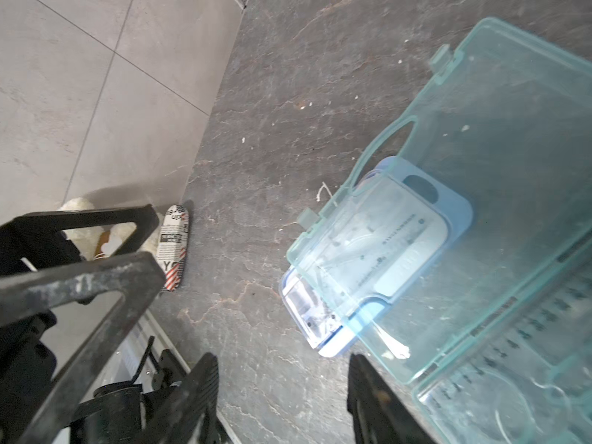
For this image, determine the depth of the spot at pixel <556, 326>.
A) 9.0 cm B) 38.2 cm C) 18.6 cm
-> C
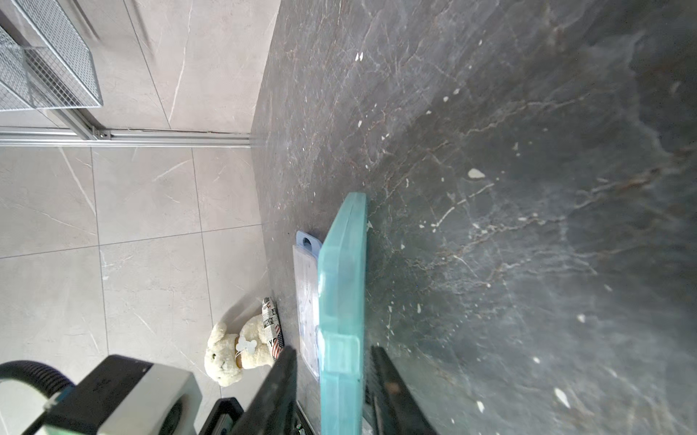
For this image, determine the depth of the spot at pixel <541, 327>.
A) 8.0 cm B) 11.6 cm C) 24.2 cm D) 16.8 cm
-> B
